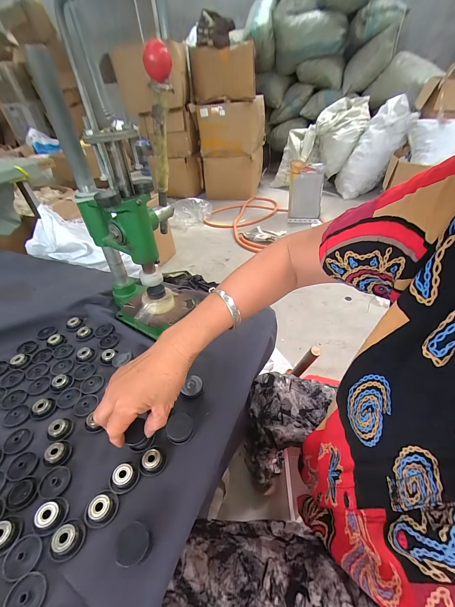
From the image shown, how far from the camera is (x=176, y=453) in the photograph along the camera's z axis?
0.31 metres

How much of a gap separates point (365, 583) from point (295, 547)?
0.328 ft

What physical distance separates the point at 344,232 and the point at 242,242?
165.6 cm

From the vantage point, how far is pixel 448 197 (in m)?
0.20

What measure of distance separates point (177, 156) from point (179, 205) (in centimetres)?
64.4

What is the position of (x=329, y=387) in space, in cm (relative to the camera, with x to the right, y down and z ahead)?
(19.0, 16.0, 47.2)

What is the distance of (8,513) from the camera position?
0.27m

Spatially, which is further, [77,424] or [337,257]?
[77,424]

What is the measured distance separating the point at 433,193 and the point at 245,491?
29.98 inches

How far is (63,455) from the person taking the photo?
1.027 ft

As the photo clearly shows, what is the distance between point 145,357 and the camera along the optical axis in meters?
0.29

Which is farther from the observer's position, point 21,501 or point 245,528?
point 245,528

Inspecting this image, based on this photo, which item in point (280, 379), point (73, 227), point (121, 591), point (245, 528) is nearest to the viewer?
point (121, 591)

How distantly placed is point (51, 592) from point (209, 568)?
0.504 feet

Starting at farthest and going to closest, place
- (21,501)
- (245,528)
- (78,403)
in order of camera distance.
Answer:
(78,403) → (245,528) → (21,501)

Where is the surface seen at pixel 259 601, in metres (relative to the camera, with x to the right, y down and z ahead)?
(0.036, 0.330, 0.261)

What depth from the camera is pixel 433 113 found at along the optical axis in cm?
209.1

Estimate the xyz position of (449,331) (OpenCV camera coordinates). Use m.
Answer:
(0.160, 0.021, 0.185)

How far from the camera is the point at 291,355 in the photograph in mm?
1045

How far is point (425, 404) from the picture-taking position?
8.05 inches

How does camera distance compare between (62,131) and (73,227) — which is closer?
(62,131)

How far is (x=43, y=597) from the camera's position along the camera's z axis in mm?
214

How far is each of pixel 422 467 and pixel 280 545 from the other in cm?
22.5
